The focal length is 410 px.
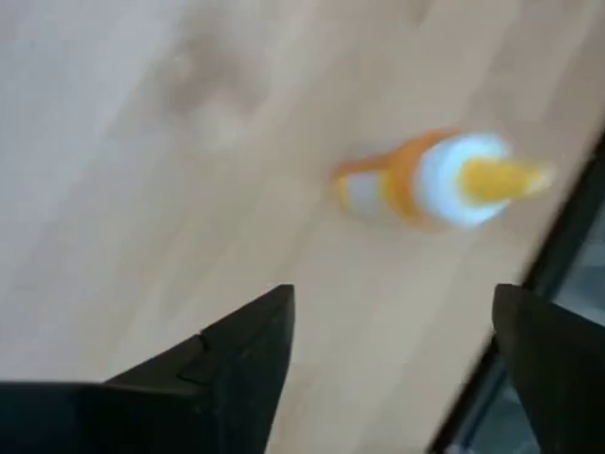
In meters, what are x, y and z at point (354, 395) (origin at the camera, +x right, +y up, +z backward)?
(0.031, -0.098, -0.233)

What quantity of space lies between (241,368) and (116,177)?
0.14 meters

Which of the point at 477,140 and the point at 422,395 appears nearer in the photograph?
the point at 477,140

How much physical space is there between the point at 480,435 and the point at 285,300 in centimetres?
23.3

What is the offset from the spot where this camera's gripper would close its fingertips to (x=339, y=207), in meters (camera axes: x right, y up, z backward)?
(-0.001, 0.030, -0.110)

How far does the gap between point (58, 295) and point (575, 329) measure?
195 millimetres

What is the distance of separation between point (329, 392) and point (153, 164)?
15.2 centimetres

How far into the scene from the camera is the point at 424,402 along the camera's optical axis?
9.80 inches

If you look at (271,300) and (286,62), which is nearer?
(271,300)

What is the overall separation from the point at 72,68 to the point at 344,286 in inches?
6.33

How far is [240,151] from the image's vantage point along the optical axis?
20.1 centimetres

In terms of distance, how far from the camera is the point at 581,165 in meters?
0.26

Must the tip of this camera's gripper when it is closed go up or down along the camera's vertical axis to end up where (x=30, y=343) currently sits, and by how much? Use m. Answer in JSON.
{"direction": "down", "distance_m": 0.030}

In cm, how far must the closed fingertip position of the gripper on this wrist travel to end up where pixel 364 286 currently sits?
12.1

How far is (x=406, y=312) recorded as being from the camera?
0.24 meters

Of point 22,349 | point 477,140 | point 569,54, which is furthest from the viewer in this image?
point 569,54

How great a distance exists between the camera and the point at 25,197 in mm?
180

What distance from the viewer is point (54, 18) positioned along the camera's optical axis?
0.18m

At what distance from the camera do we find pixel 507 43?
0.776 feet

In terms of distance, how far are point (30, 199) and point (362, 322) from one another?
0.551ft

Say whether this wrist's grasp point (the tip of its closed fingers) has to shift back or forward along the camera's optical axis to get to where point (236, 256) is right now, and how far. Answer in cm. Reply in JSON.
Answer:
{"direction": "forward", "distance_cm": 9.8}

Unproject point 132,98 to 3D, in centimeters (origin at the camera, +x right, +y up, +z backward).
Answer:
(-7.4, 5.6, -18.7)

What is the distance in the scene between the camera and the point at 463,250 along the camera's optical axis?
0.801 feet

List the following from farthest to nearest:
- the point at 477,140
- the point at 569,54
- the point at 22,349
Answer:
1. the point at 569,54
2. the point at 22,349
3. the point at 477,140

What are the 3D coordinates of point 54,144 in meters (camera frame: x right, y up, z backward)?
(-0.103, 0.034, -0.181)

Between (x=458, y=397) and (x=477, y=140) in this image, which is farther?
(x=458, y=397)

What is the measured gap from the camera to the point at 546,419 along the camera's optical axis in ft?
0.23
